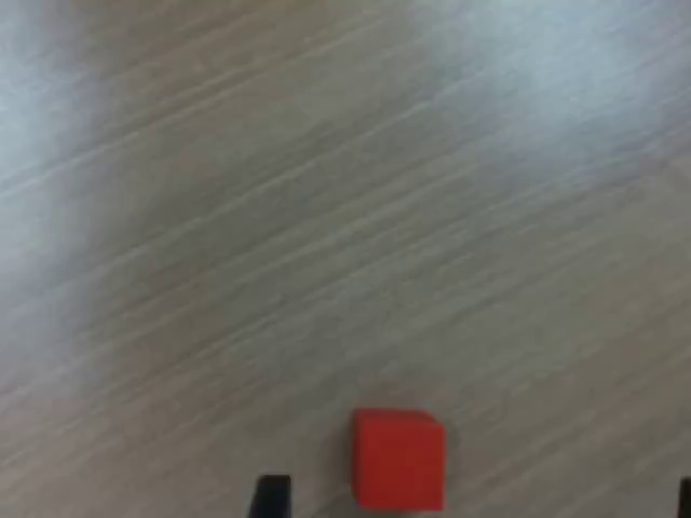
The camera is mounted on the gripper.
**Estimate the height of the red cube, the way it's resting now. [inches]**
1 inch

